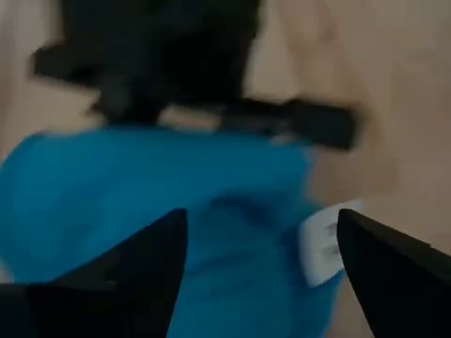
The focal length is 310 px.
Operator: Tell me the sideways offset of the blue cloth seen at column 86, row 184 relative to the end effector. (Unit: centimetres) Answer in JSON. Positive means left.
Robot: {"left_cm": 7.8}
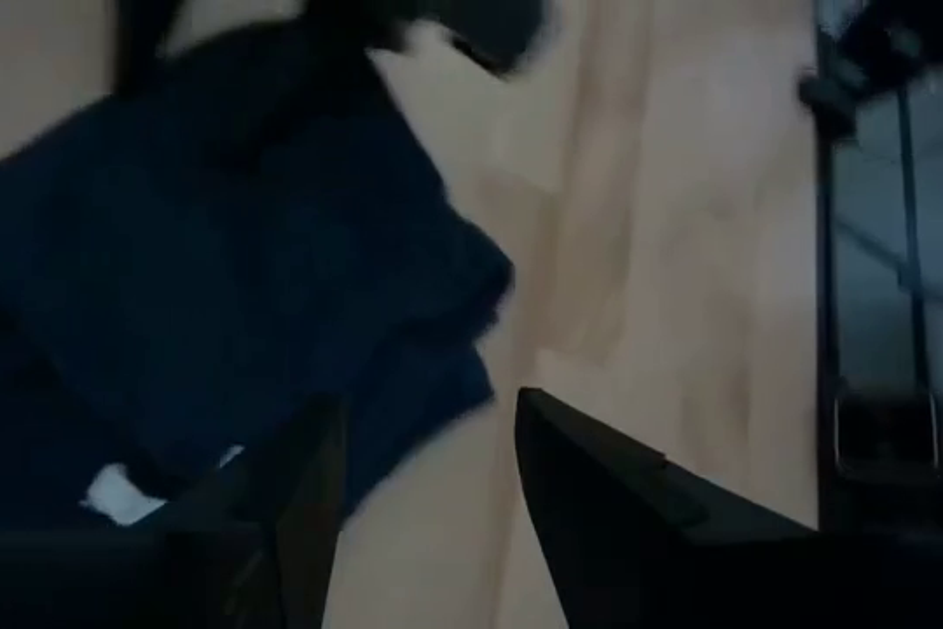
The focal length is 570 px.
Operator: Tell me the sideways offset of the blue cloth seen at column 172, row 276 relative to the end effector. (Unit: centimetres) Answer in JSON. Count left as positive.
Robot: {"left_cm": 8.5}
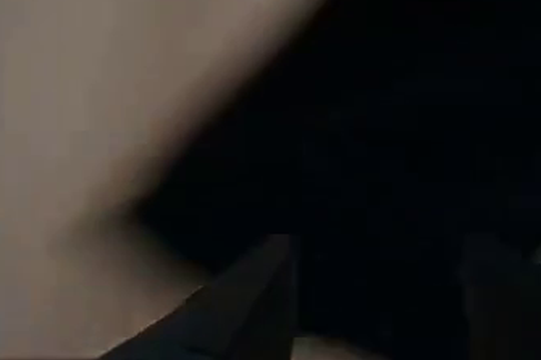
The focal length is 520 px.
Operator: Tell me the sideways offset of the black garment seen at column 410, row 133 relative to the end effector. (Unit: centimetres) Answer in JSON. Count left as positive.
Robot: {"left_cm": -2.2}
